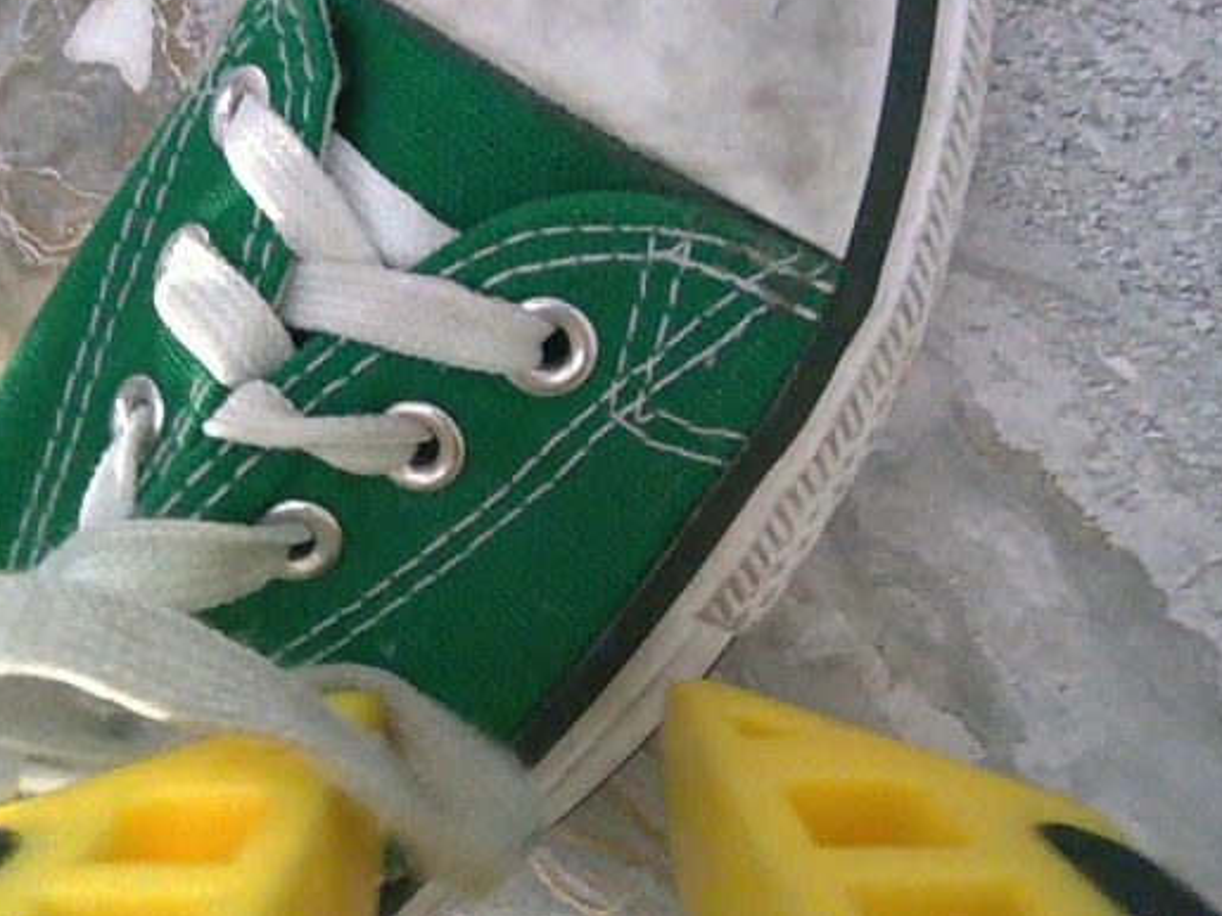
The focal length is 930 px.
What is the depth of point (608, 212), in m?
0.085
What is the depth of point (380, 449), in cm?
9.2
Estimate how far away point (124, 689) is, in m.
0.069
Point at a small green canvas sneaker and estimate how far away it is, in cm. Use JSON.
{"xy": [456, 378], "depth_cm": 9.1}
